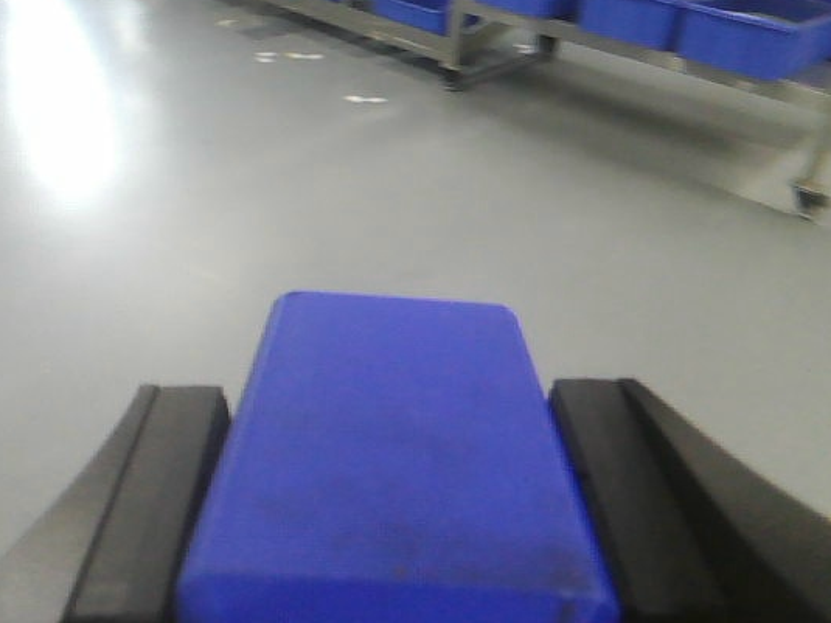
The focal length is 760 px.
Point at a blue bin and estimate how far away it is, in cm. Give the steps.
Position in the image: (755, 33)
Edges: (684, 17), (825, 48)
Span in the image = sqrt((825 - 684)^2 + (48 - 17)^2) = 144 px
Real span ≈ 44.9 cm
Depth = focal length * real span / span in the image = 760 * 44.9 / 144 = 237.0 cm
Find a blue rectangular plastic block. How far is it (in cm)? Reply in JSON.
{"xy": [393, 487], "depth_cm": 8.8}
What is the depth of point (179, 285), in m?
1.892
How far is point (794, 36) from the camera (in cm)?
219.1
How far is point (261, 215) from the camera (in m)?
2.213
